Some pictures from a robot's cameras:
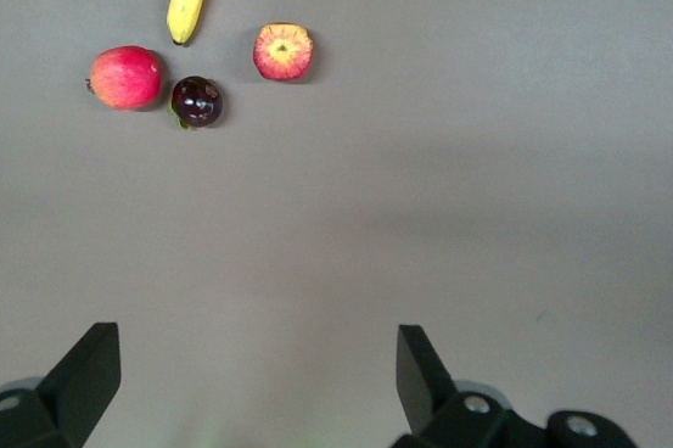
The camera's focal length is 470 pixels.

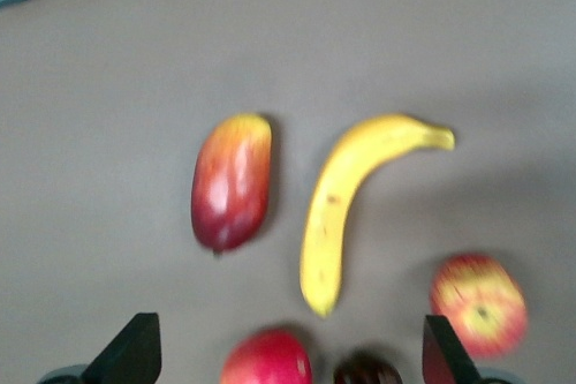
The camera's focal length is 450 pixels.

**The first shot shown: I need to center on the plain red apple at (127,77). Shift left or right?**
Left.

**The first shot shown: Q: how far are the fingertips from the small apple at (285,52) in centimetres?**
40.6 cm.

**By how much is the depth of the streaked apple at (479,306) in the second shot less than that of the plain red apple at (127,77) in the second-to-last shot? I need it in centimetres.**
20.2 cm.

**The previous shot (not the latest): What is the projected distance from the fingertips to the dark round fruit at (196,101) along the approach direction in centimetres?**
39.2 cm.

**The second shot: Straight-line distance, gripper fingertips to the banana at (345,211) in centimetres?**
20.8 cm.

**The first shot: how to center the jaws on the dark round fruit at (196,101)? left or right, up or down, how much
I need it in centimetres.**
9.5 cm left and 10.8 cm up.

